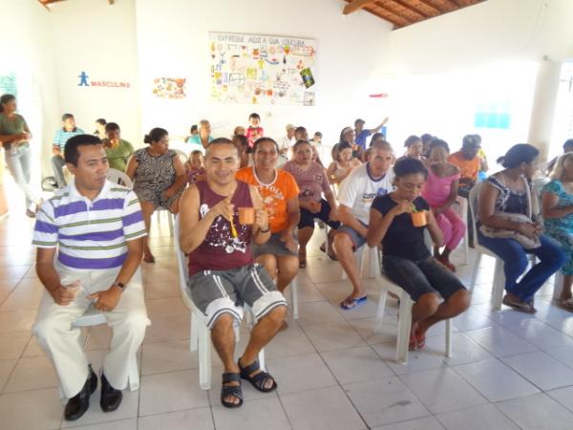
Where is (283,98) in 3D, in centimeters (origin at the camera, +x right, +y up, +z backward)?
(-7, 232, -806)

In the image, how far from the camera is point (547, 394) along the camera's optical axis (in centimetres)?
191

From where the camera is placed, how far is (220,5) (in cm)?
736

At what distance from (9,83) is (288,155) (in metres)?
4.35

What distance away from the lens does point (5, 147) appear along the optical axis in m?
4.68

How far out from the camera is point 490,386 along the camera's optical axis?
77.0 inches

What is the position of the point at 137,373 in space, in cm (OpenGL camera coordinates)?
(-71, -75, -190)

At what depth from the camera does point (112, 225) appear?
182 cm

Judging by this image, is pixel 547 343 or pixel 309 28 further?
pixel 309 28

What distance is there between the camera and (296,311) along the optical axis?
2582 mm

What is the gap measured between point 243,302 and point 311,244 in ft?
7.74

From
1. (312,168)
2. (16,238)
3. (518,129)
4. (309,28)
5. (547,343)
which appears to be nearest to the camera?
(547,343)

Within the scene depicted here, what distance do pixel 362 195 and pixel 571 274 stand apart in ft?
5.07

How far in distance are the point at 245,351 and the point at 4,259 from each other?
277 centimetres

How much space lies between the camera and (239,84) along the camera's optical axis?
775 cm

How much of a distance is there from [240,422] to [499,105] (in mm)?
7070

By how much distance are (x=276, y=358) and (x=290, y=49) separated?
698cm

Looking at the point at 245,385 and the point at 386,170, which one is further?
the point at 386,170

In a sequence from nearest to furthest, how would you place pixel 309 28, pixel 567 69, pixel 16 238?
pixel 16 238 < pixel 567 69 < pixel 309 28

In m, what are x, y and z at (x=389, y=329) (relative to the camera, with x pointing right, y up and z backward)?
(0.63, -0.70, -2.48)

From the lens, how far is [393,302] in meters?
2.85

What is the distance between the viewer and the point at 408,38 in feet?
26.5

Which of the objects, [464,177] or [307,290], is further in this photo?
[464,177]
